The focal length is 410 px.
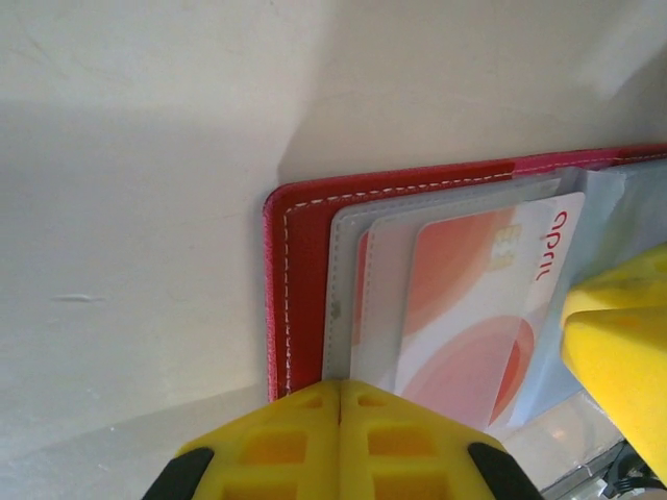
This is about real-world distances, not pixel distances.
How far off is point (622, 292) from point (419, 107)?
8.1 centimetres

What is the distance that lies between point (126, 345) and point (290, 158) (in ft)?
0.140

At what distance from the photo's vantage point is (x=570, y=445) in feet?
0.759

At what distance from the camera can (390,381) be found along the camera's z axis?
10.2 cm

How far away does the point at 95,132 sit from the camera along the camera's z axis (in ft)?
0.176

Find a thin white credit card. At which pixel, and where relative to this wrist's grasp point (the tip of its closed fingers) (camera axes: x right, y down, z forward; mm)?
[469,313], offset (33, -19, 11)

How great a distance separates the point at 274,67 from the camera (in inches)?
2.39

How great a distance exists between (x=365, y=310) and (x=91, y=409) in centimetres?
5.4

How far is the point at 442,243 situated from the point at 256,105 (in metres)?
0.048

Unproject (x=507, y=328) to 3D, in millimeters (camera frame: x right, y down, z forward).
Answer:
(49, 23, 117)

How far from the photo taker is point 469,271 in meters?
0.097

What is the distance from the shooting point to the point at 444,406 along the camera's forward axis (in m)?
0.121

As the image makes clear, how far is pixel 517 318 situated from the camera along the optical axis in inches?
4.60

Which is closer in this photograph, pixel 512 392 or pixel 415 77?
pixel 415 77

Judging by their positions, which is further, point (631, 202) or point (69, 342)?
point (631, 202)

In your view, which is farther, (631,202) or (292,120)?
(631,202)

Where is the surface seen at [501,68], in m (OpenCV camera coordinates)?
(0.034, -0.036, 0.081)

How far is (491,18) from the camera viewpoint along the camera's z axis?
0.075m
